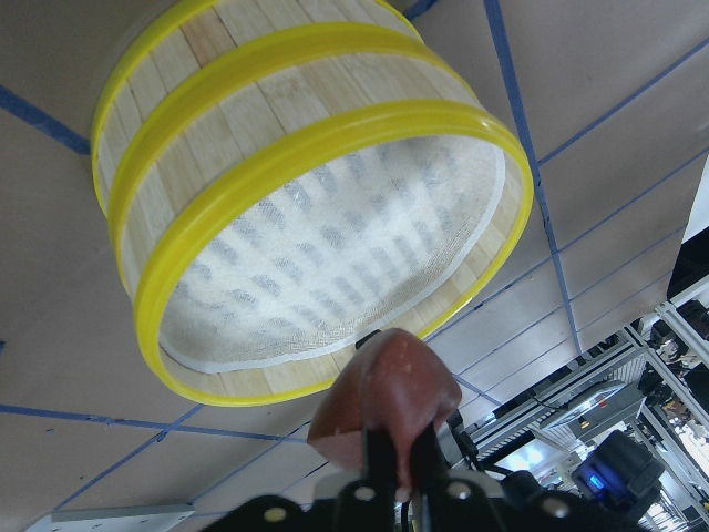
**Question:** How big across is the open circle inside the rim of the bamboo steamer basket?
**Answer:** 0.21 metres

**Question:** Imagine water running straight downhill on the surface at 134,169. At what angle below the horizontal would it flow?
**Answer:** 89 degrees

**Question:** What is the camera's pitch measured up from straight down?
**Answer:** 59 degrees

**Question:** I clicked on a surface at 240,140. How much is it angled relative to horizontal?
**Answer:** 86 degrees

